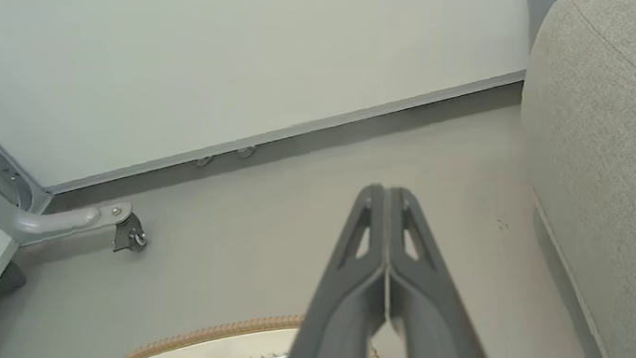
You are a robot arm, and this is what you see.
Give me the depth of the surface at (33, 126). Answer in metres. It's 0.835 metres away.
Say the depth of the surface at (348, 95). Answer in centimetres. That's 76.8 centimetres.
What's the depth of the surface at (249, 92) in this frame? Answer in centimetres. About 77.2 centimetres from the camera.
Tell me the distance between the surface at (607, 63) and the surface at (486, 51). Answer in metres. Around 0.418 metres.
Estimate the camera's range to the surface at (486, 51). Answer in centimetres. Estimated at 70.0 centimetres.
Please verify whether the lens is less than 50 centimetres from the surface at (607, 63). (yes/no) Yes
